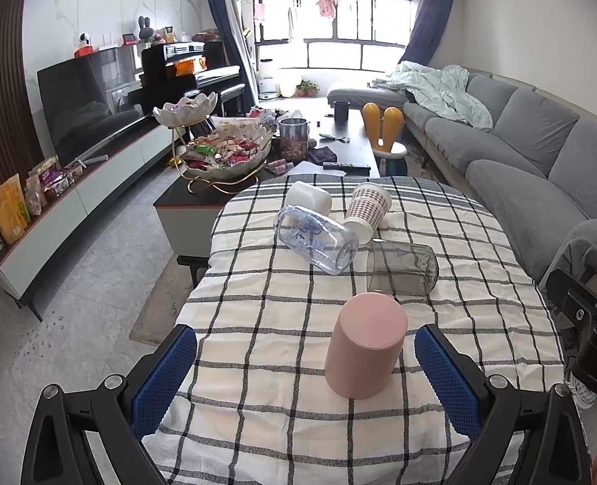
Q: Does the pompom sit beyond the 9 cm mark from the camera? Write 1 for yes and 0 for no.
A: This photo doesn't show any pompom.
Q: Locate the checked tablecloth with one point.
A: (x=265, y=304)
Q: Let me know the depth of the white cup at (x=308, y=198). Give it in centimetres. Use a full sentence.
A: Relative to the camera, the white cup at (x=308, y=198) sits at a depth of 43.9 cm.
Q: Find the distance between the surface at (x=436, y=187) and the camera. Give it in centimetres. Use a full sentence.
A: The depth of the surface at (x=436, y=187) is 57.2 cm.
Q: At which pixel can you see the pink cup, and how far away, in centimetres?
A: (x=365, y=343), 18.6 cm
Q: How far is the checked paper cup from where the picture was taken? Give it in centimetres. Use a full sentence.
A: In camera coordinates, the checked paper cup has a depth of 41.0 cm.
Q: For the log: distance between the surface at (x=182, y=170) and the surface at (x=312, y=56)? Give it in centimetres. Use a full sentence.
A: Going straight from the surface at (x=182, y=170) to the surface at (x=312, y=56) covers 440.4 cm.
